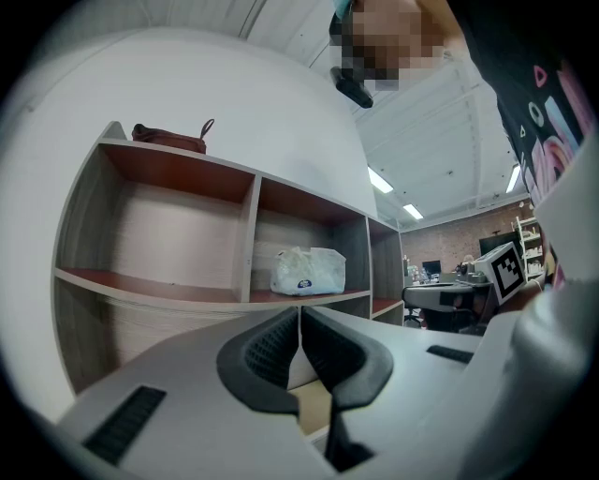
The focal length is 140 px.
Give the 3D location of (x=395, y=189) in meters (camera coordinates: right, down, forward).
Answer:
(1.862, -0.956, 2.404)

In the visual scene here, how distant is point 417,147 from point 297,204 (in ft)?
7.51

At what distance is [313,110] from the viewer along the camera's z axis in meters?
0.59

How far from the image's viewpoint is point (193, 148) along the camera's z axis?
0.17 metres

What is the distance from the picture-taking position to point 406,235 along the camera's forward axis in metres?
3.68

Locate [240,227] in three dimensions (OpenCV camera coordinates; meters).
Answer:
(-0.119, -0.022, 0.264)

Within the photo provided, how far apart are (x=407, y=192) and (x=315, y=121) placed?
2.83 metres

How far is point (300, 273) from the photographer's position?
0.26m

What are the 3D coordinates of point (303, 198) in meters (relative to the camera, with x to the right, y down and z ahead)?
(0.006, -0.086, 0.295)

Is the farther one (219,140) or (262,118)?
(262,118)

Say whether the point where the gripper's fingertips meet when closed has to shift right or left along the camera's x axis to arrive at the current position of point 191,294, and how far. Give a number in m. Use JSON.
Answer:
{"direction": "left", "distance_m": 0.167}

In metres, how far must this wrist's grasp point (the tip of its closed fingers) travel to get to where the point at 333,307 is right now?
0.35

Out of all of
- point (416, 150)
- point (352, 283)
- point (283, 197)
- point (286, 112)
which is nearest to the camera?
point (283, 197)

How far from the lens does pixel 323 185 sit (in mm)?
494

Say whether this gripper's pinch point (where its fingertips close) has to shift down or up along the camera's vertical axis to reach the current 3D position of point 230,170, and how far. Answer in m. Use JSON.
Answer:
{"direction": "up", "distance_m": 0.164}

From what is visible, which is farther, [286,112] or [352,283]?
[286,112]

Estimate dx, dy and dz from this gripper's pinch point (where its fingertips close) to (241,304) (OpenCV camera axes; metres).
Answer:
(-0.087, 0.034, 0.059)

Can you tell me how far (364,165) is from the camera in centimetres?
73.9

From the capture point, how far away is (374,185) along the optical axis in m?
2.31

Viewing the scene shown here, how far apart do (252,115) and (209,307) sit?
0.56 meters

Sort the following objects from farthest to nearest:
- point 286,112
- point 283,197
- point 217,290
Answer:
point 286,112 > point 283,197 > point 217,290

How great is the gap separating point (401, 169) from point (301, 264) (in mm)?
2585

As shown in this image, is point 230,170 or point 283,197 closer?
point 230,170

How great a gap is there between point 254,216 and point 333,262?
18.5 cm

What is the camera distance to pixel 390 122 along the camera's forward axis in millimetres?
1200

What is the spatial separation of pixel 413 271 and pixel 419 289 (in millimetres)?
2854

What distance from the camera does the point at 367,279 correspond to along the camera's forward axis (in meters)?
0.34
